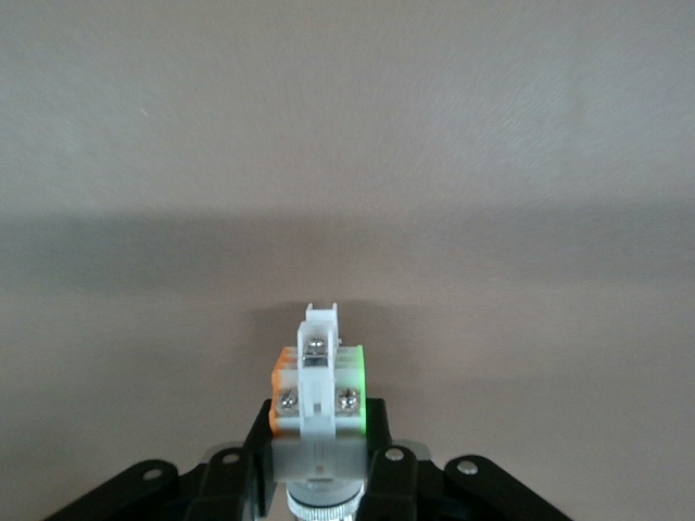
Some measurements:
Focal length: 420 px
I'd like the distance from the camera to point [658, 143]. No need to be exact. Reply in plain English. Point [658, 143] has a depth from the camera of 15 cm.
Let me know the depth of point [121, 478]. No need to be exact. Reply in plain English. The distance between the lens and point [121, 478] is 11 cm.
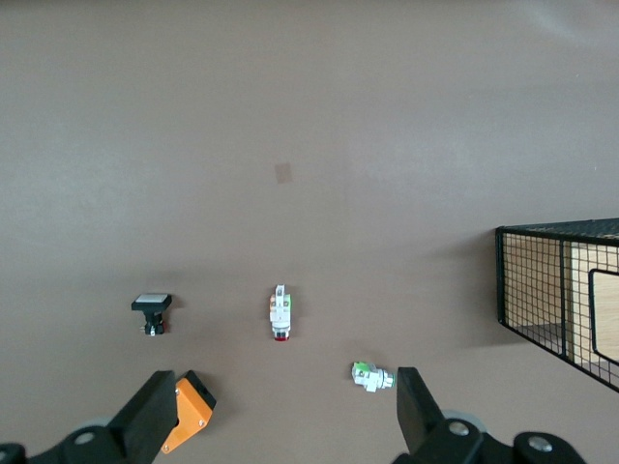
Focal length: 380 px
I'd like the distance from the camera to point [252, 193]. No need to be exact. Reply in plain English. Point [252, 193] has a depth from the camera of 57 cm.
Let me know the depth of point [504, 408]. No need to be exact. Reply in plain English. The distance between the lens and point [504, 408] is 61 cm.
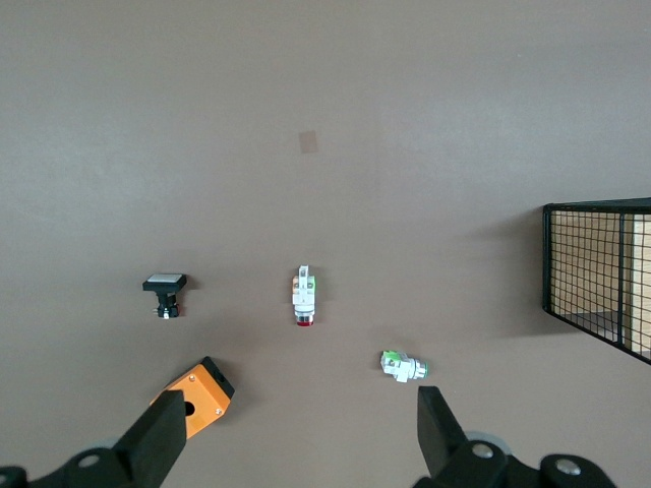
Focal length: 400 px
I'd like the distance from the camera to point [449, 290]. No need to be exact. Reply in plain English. Point [449, 290] has a depth from the camera of 57 cm.
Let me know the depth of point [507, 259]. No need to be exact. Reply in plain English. The distance between the lens and point [507, 259] is 56 cm.
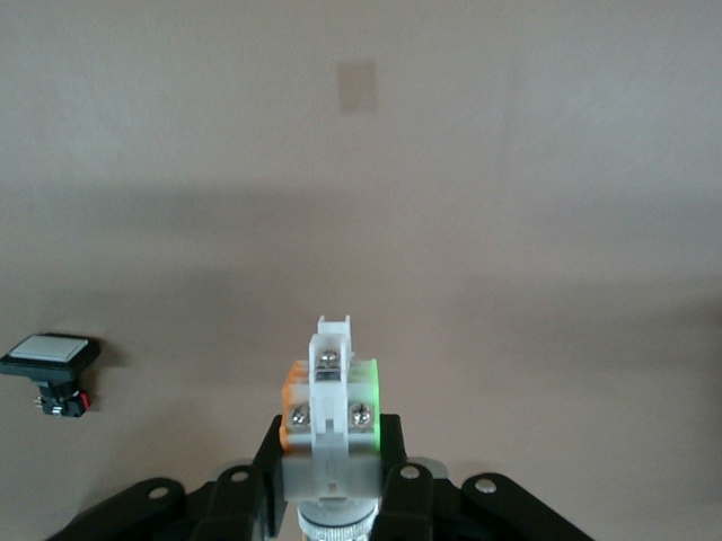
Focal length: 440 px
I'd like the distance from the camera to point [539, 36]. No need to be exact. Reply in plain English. Point [539, 36] has a depth from the camera of 26 cm.
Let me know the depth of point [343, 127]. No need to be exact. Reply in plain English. The distance between the lens and point [343, 127] is 27 cm.
